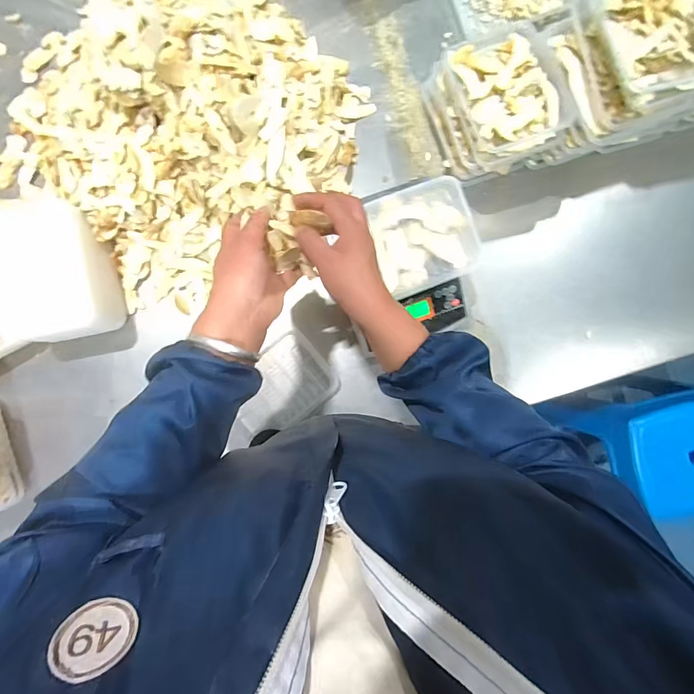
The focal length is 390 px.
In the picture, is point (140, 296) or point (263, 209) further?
point (140, 296)

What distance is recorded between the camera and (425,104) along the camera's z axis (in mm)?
676

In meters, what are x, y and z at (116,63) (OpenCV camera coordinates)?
(-0.282, -0.347, 0.488)

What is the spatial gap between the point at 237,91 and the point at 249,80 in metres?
0.046

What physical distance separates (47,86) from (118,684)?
0.866 metres

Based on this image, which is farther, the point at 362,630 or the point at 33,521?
the point at 33,521

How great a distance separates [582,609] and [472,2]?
0.907 metres

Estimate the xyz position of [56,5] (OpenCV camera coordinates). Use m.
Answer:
(-0.502, -0.591, 0.690)

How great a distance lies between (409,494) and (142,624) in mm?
146

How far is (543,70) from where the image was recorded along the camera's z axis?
1.836 feet

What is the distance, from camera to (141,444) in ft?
1.021

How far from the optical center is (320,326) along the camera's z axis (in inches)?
26.15

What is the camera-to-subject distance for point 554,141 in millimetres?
587

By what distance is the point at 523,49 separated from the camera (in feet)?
1.849

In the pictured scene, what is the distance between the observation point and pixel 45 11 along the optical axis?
0.687 metres

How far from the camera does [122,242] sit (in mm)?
631

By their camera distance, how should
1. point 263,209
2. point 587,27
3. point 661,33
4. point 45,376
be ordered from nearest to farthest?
point 263,209 → point 661,33 → point 587,27 → point 45,376

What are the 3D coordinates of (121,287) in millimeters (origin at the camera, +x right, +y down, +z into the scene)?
(-368, -97, 642)

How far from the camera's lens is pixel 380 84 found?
0.694m

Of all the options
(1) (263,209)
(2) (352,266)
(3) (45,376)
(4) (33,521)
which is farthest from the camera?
(3) (45,376)

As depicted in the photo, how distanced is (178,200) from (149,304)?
0.178 m

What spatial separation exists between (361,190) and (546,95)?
0.977ft

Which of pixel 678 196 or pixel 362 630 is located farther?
pixel 678 196
